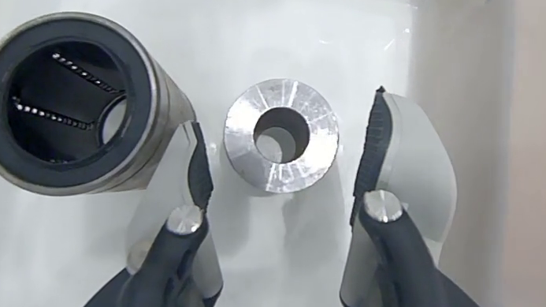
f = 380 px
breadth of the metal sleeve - 1.5 in
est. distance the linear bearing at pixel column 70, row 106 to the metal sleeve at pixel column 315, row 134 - 3.6 in
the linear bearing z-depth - 5.4 in
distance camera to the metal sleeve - 5.0 in
